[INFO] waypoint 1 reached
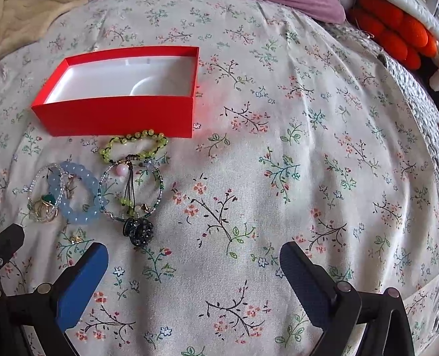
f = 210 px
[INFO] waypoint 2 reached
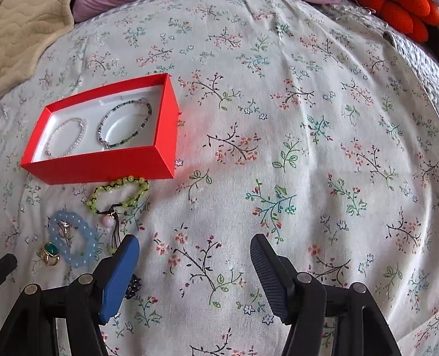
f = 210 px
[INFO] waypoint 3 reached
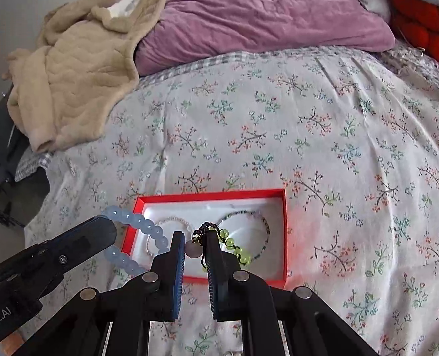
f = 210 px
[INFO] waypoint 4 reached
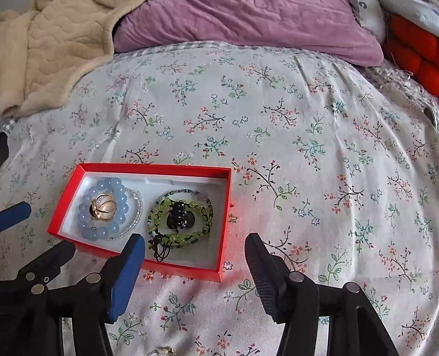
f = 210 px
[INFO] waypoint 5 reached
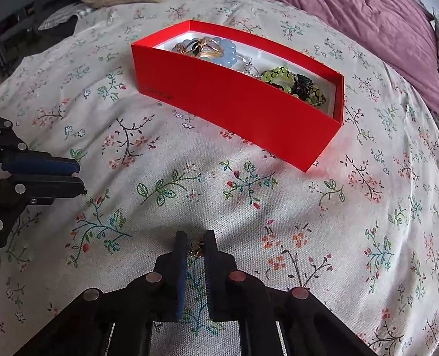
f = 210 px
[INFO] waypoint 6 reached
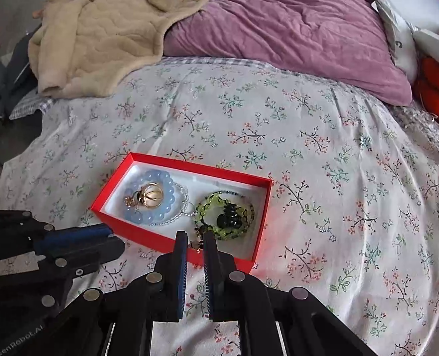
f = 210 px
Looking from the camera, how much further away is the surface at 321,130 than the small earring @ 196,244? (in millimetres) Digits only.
128
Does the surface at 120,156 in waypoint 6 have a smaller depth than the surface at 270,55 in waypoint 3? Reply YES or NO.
YES
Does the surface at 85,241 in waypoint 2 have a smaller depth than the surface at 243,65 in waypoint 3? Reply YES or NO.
YES
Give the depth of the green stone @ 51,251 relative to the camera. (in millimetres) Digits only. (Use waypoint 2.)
159
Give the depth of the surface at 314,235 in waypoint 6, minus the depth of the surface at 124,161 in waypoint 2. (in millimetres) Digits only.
61
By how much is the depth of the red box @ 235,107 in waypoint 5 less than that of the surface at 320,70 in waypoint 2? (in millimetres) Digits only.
89
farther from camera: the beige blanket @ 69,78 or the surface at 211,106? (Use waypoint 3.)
beige blanket @ 69,78
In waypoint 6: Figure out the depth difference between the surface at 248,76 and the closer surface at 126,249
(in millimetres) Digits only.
185
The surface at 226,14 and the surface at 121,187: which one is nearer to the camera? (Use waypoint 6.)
surface at 121,187
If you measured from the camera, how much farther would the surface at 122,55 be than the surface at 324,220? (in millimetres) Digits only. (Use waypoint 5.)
81
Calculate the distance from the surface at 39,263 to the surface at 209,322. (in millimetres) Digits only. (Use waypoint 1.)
167
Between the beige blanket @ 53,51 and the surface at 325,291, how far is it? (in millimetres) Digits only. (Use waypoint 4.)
803
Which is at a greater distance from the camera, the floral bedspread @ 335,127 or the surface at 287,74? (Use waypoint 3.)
surface at 287,74
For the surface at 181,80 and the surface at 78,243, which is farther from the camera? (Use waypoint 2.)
surface at 181,80
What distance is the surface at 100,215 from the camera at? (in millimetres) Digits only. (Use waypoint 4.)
177
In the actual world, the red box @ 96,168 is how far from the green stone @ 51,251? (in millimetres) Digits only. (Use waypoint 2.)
114
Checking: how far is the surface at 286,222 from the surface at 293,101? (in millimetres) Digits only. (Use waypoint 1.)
162
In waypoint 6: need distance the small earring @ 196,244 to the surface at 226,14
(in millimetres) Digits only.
625
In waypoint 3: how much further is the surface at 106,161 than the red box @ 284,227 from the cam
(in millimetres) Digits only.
231
